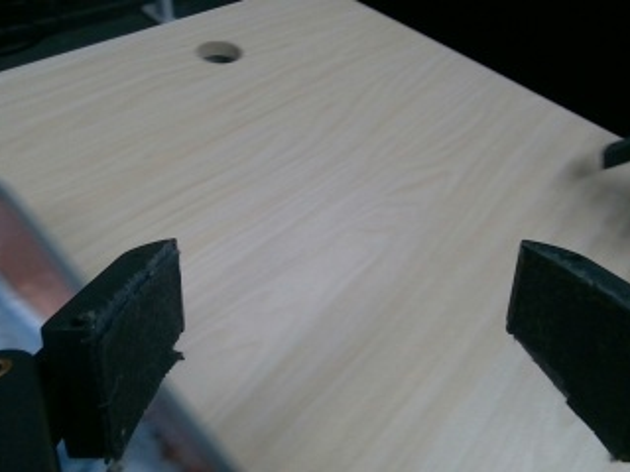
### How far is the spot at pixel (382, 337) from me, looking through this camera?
282mm

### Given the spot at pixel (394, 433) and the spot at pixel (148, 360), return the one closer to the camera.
The spot at pixel (148, 360)

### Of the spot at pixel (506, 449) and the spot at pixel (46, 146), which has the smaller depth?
The spot at pixel (506, 449)

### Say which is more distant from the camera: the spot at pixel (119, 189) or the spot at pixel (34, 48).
The spot at pixel (34, 48)

